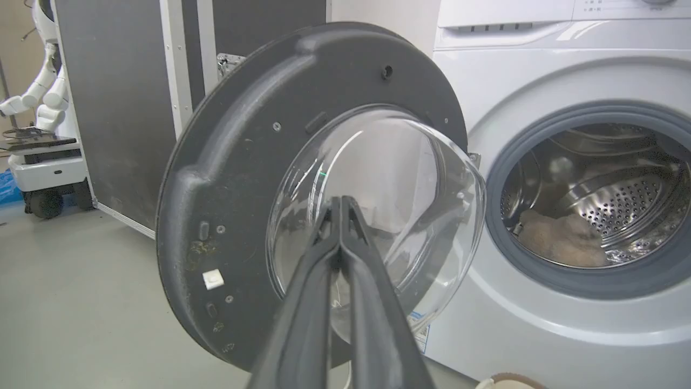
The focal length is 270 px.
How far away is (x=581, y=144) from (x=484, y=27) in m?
0.481

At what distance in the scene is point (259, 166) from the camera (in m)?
0.240

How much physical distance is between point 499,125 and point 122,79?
1066mm

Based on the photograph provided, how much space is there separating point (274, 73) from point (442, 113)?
247mm

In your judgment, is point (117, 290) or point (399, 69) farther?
point (117, 290)

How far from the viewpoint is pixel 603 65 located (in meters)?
0.373

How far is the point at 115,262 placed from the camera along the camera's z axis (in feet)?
3.609

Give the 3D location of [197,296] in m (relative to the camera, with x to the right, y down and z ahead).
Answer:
(-0.130, 0.095, 0.230)

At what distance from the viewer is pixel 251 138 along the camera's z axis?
9.02 inches

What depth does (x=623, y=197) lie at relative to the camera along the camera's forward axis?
639 mm

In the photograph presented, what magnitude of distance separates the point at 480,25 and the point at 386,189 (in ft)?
1.235

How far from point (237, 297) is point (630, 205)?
89.7 cm

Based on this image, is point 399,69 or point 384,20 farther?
point 384,20

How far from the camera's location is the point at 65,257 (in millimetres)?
1122

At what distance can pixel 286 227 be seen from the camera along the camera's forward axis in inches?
10.30

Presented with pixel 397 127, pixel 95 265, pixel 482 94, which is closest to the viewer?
pixel 397 127

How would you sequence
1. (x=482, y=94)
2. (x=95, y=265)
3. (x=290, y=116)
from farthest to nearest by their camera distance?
(x=95, y=265) → (x=482, y=94) → (x=290, y=116)

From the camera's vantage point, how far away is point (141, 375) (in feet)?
2.084

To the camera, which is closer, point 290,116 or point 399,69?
point 290,116

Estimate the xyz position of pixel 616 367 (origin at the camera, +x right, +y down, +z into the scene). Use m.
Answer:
(0.492, 0.322, 0.441)

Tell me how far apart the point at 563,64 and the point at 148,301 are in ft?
4.152

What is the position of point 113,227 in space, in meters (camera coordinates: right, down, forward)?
(-1.276, 0.214, 1.416)

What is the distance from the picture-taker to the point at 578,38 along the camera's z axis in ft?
1.246
